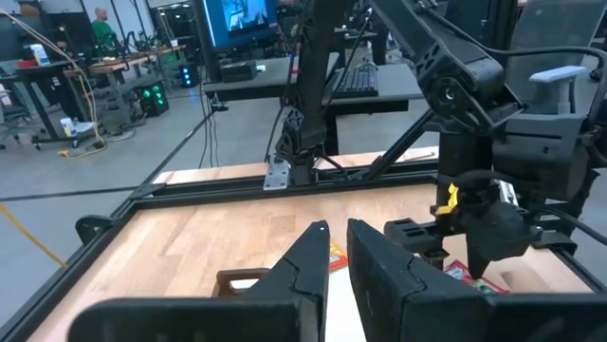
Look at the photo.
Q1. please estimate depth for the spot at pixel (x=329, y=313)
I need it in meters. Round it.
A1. 0.38 m

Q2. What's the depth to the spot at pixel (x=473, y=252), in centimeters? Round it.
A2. 35 cm

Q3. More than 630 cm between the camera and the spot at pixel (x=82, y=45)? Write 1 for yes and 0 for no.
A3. 0

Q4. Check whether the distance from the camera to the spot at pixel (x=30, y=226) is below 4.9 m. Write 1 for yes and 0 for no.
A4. 1

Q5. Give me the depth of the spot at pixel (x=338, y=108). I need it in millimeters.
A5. 1032 mm

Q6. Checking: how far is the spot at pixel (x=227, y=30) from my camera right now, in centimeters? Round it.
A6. 108 cm

